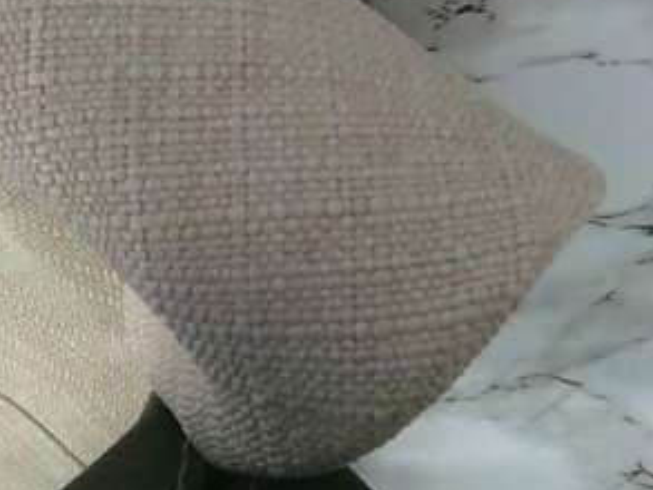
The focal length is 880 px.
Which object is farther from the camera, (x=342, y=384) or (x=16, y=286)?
(x=16, y=286)

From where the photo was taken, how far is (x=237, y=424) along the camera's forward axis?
0.292 ft

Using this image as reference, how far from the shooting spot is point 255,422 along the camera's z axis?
8.8 centimetres

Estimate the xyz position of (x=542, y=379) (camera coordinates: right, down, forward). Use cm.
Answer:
(3.7, 2.3, 15.1)

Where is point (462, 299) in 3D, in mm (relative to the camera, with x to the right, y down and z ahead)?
(13, 5, 84)

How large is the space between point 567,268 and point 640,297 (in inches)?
0.48

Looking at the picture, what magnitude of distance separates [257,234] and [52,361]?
98 mm

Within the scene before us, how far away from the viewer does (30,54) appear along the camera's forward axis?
3.21 inches

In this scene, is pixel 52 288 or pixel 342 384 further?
pixel 52 288

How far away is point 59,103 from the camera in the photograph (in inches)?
3.24

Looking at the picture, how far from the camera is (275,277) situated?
0.272 feet

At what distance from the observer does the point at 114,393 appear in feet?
0.56

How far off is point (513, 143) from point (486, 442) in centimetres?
9.2

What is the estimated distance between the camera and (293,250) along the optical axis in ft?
0.27

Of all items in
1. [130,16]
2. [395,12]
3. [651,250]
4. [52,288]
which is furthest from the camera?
[52,288]

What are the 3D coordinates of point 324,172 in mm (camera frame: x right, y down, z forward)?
(0, -7, 83)

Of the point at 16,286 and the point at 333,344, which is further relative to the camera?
the point at 16,286

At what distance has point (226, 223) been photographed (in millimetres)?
82

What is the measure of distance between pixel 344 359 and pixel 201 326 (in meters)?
0.01

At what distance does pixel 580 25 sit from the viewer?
0.331ft

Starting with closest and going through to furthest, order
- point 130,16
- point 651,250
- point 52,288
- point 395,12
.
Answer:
point 130,16
point 395,12
point 651,250
point 52,288
